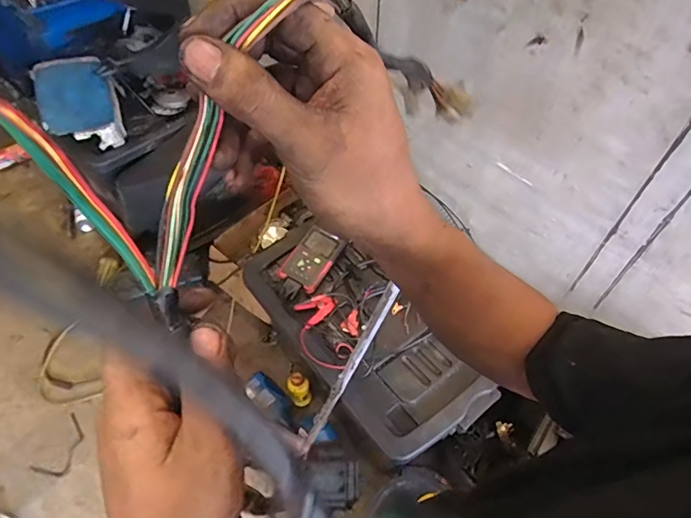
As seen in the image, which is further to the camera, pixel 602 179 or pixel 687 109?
pixel 602 179

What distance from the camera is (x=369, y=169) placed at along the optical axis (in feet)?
0.676

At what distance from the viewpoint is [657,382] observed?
0.888 feet

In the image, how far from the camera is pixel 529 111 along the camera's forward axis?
1.044 meters

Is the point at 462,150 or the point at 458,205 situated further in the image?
the point at 458,205

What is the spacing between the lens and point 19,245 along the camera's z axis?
2315 mm

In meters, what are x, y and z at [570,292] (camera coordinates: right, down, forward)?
(0.605, 0.091, 1.204)

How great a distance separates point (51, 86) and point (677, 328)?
2.201 m

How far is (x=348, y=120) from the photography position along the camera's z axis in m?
0.197

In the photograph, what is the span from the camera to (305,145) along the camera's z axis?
19.2 cm

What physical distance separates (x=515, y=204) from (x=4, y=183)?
2.266 metres

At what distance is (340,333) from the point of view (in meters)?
1.226

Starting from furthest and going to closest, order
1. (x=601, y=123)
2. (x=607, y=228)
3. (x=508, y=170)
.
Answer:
(x=508, y=170), (x=607, y=228), (x=601, y=123)

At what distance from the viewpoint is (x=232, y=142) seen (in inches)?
8.42

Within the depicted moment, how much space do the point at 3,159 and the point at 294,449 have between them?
210.2cm

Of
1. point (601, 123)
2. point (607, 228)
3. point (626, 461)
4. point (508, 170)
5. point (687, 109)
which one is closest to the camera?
point (626, 461)

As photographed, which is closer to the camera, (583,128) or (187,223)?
(187,223)

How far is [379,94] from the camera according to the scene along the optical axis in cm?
19.8

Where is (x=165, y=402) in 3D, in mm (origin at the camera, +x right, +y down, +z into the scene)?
(-83, 67, 224)

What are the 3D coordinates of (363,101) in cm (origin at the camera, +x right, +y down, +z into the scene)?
(0.8, -6.6, 19.6)

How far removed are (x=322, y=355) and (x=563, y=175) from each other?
28.78 inches

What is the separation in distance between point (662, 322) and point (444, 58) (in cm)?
82.6

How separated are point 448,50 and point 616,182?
0.496m
